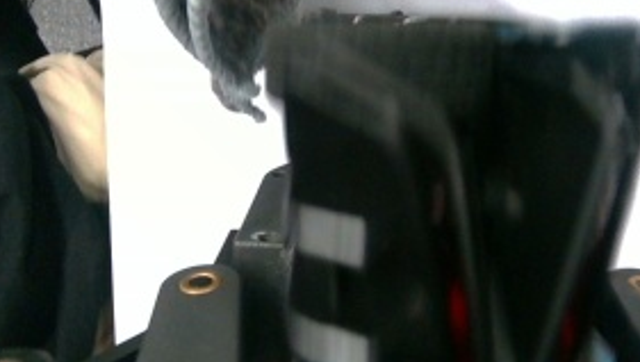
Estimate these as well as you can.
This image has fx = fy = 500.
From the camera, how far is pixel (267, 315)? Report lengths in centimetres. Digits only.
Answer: 8.0
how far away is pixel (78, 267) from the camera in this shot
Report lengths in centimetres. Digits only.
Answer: 26.2
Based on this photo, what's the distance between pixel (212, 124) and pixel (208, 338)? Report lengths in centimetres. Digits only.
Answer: 13.9
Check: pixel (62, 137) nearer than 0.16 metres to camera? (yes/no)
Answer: no
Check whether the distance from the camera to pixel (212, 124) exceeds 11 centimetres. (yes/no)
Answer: yes
